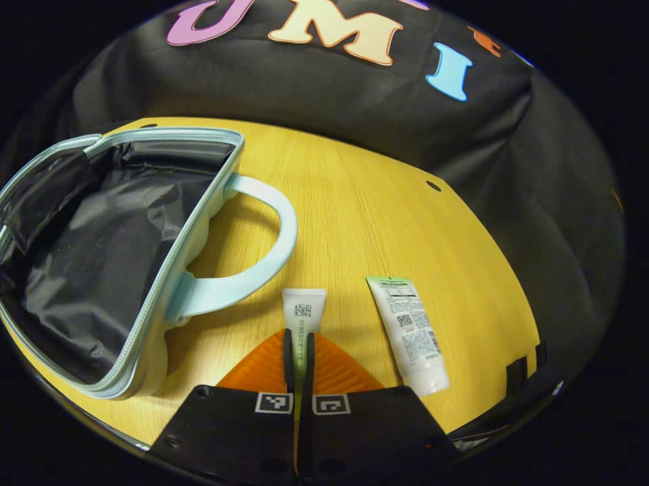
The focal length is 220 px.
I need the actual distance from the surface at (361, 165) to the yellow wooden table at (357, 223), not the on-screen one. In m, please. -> 0.250 m
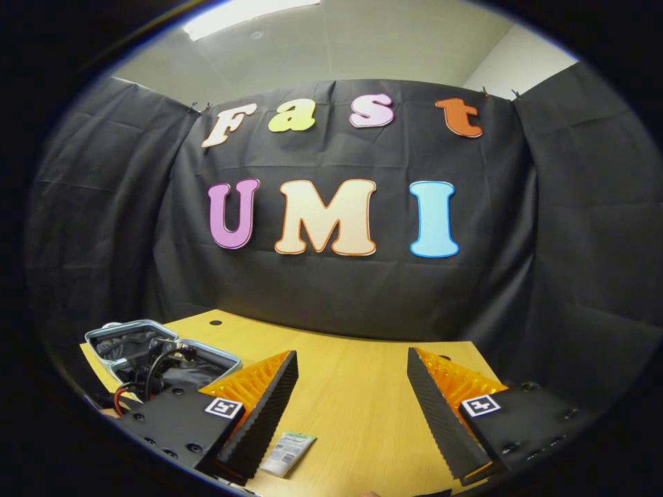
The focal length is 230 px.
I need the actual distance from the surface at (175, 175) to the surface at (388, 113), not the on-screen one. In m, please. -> 1.187 m
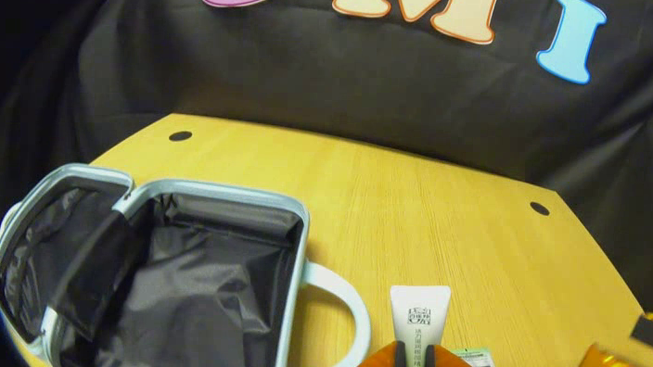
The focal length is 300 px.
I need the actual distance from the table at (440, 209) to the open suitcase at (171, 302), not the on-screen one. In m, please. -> 0.427 m
